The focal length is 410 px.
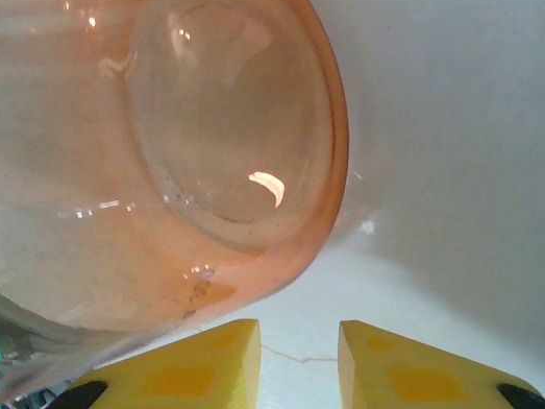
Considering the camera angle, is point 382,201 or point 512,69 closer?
point 512,69

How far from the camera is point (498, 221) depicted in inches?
3.33

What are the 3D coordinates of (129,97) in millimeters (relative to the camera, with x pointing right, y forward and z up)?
(-51, 148, 38)

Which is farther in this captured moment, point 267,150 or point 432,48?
point 267,150

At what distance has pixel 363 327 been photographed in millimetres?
86

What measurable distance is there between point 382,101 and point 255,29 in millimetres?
41

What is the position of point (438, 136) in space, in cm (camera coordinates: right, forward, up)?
(3.6, 8.7, 1.5)

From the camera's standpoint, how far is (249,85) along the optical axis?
11.4cm

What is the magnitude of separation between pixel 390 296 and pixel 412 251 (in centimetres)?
1.5

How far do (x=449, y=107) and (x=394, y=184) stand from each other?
0.02 metres

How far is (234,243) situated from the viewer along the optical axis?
13.5 cm

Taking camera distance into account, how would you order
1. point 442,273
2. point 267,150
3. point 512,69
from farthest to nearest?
point 267,150 > point 442,273 > point 512,69

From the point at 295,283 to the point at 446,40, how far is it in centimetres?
8.0

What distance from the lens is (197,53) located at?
12.2 cm

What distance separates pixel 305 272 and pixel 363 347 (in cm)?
4.8

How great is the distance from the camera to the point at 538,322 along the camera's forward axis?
8.6 cm

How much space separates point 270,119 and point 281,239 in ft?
0.12

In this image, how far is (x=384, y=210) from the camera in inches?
3.96

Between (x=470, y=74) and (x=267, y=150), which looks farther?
(x=267, y=150)

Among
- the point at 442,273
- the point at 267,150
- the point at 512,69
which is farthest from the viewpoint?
the point at 267,150

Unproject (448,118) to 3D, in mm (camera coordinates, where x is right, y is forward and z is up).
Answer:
(37, 84, 18)

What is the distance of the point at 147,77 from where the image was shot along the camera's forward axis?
0.14 meters

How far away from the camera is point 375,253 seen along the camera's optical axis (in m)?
0.11
